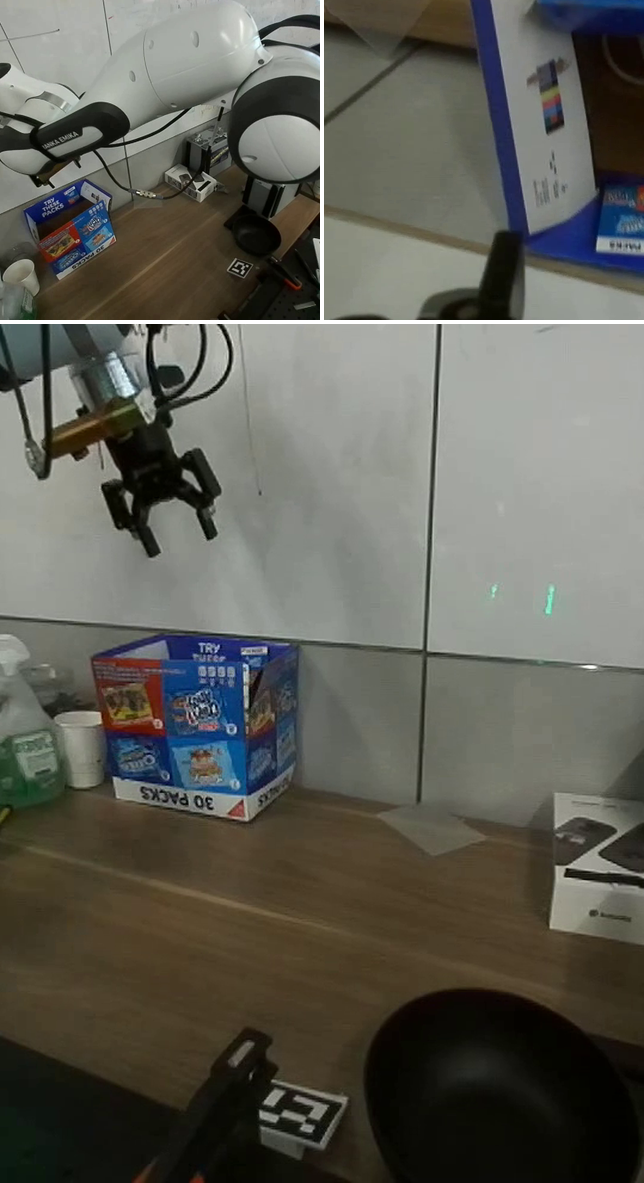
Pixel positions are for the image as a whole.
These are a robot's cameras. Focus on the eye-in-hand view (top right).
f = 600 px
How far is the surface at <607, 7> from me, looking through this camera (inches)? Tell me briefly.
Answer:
10.4 inches from the camera.
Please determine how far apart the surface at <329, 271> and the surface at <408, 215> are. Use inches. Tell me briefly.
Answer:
Looks like 2.4 inches.
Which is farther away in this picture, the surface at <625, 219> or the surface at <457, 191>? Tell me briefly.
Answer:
The surface at <457, 191>, I'd say.
